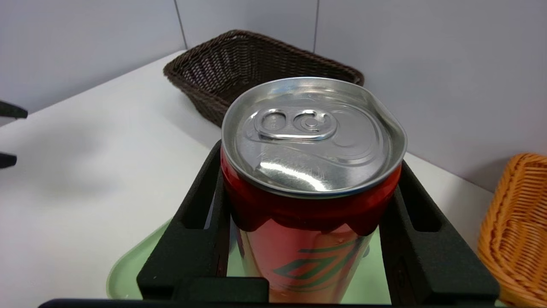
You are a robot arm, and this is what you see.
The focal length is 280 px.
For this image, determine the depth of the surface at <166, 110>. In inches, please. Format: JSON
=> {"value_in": 22.1}
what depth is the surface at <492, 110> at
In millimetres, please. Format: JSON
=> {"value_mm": 344}
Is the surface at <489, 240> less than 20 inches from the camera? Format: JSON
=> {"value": true}
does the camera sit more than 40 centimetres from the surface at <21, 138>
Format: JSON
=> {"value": true}
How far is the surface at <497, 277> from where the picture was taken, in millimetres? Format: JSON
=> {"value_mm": 240}
